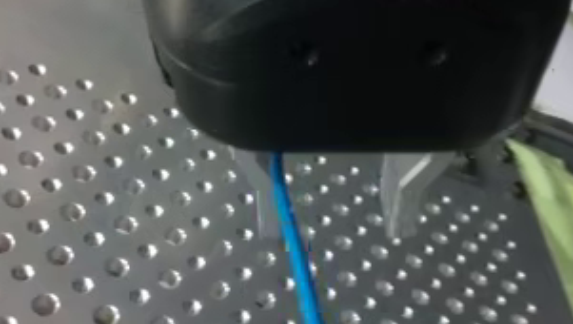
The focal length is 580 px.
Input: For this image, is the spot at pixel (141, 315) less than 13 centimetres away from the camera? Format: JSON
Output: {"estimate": false}
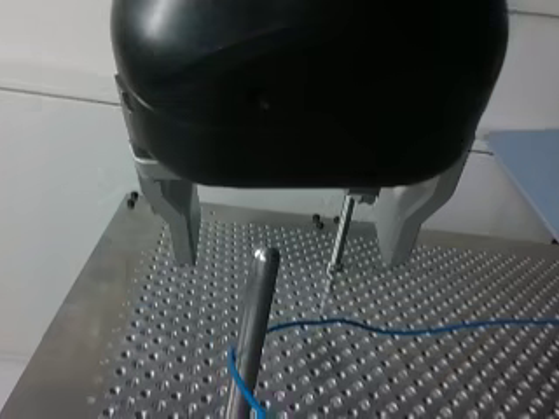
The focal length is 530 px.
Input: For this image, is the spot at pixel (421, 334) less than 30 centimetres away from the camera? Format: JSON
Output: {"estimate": false}
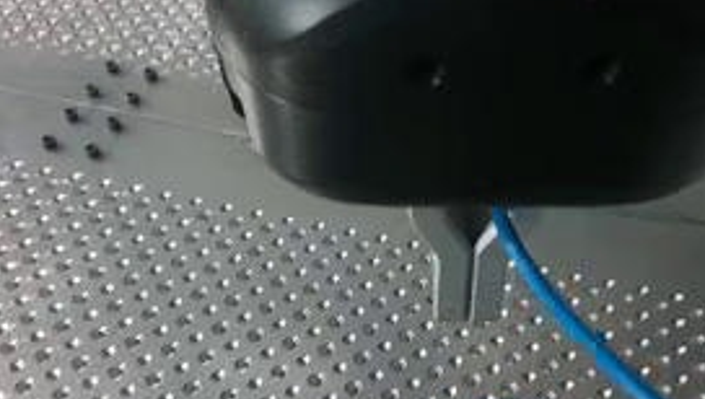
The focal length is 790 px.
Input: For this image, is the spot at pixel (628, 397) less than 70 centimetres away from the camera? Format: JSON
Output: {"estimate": true}
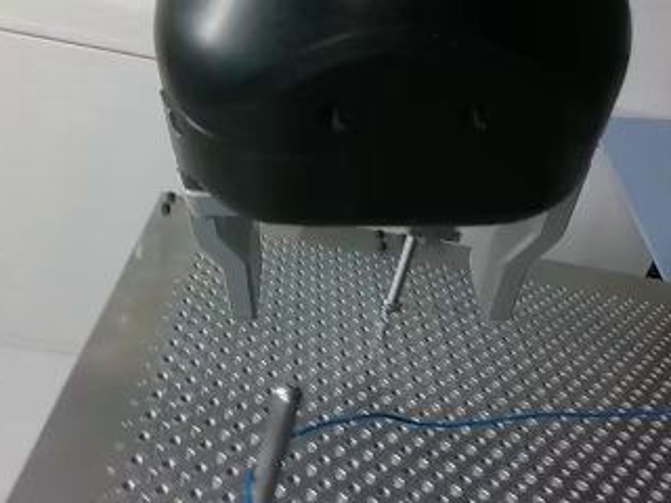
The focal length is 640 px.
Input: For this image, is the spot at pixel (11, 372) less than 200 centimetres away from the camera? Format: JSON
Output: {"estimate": true}
